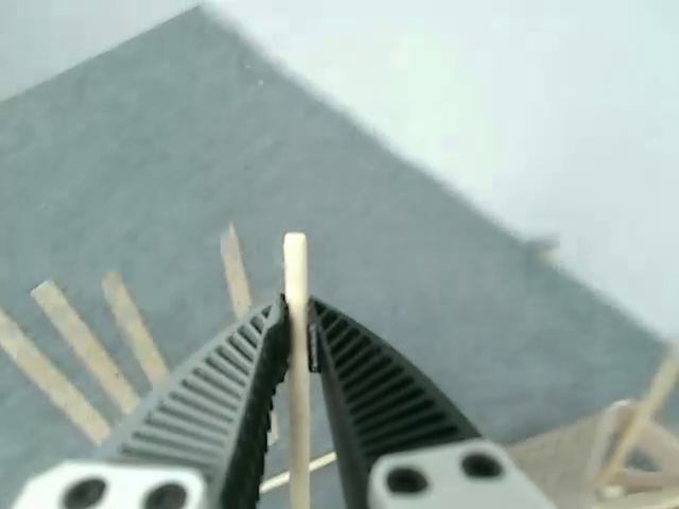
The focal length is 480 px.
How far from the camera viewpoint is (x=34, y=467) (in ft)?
1.02

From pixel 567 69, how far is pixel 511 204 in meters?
0.15

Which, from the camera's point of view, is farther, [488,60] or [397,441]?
[488,60]

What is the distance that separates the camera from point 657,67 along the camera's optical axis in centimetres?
36.1

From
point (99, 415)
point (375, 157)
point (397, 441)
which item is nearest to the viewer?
point (397, 441)

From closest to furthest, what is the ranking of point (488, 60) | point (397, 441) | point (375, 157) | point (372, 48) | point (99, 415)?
point (397, 441)
point (99, 415)
point (488, 60)
point (372, 48)
point (375, 157)

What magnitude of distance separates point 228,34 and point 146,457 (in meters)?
0.59

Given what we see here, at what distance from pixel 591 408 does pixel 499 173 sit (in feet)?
0.80

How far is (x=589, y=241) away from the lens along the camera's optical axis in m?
0.48

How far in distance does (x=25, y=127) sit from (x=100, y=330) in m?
0.22

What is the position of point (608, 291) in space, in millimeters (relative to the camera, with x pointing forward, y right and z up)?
(512, 288, -37)

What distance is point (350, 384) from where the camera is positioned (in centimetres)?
9.8

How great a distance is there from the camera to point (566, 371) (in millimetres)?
466

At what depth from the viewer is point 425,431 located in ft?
0.28

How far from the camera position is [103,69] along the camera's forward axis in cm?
50.2

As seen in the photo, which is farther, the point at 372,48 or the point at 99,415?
the point at 372,48

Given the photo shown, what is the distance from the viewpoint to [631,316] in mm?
519

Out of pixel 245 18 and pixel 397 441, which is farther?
pixel 245 18

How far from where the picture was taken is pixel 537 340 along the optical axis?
0.48 metres

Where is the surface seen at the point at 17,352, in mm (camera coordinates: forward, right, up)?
(344, -229, -69)

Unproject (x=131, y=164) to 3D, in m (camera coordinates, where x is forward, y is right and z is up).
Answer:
(0.452, -0.194, 0.086)

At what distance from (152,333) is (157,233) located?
0.306 ft

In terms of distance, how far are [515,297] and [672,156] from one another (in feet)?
0.61
